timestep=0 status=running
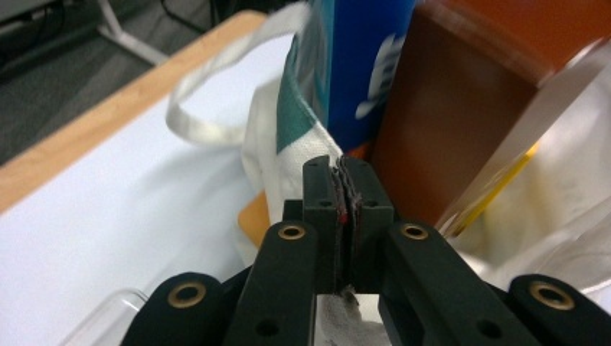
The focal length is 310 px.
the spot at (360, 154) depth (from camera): 180 mm
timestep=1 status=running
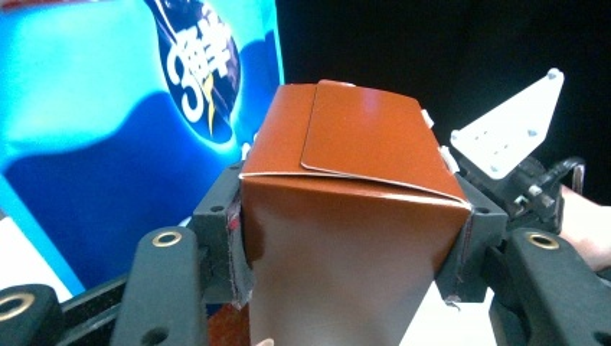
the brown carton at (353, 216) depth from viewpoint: 74 mm
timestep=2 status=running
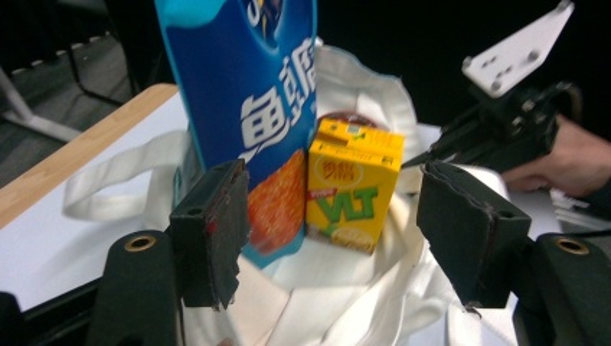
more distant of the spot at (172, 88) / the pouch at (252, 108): the spot at (172, 88)
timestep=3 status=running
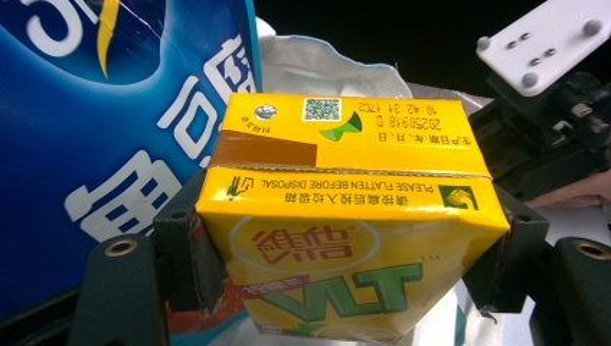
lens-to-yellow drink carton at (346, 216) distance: 61 mm
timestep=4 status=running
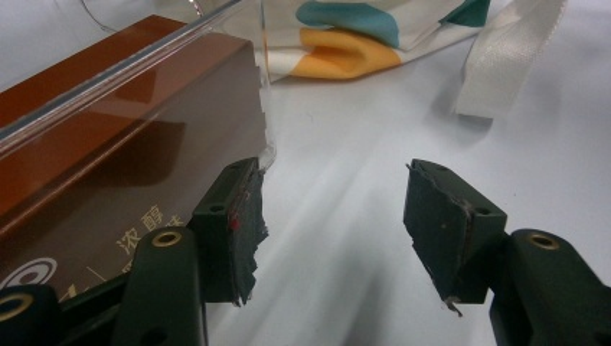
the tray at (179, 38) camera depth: 73 mm
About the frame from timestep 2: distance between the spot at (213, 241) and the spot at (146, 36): 1446 mm
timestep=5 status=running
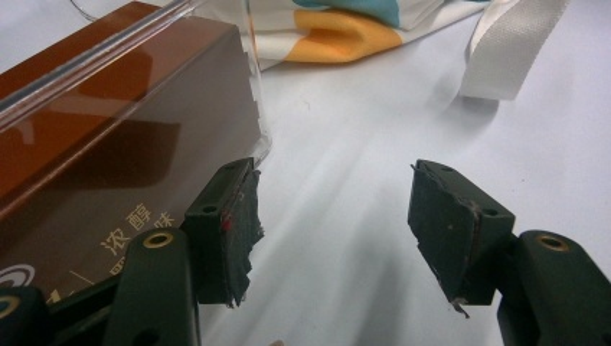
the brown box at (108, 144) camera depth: 77 mm
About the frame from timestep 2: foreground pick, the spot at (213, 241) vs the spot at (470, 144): the spot at (213, 241)
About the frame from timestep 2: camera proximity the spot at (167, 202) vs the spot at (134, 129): the spot at (167, 202)
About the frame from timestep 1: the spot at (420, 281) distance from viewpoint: 85 mm
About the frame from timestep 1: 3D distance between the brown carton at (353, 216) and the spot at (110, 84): 71 mm
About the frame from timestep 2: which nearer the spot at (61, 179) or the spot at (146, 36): the spot at (61, 179)
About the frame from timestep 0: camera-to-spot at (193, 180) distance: 287 mm
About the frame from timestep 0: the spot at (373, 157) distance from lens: 178 mm
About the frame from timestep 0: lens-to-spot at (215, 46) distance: 445 mm
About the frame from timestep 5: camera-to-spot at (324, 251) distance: 118 mm
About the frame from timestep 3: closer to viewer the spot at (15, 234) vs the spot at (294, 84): the spot at (15, 234)
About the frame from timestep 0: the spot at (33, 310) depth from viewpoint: 222 mm
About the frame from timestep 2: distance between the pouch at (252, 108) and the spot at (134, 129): 311 mm
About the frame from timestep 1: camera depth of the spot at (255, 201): 74 mm
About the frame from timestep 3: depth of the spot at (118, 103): 99 mm
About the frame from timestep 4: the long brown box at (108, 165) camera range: 77 mm
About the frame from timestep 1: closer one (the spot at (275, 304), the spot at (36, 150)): the spot at (36, 150)
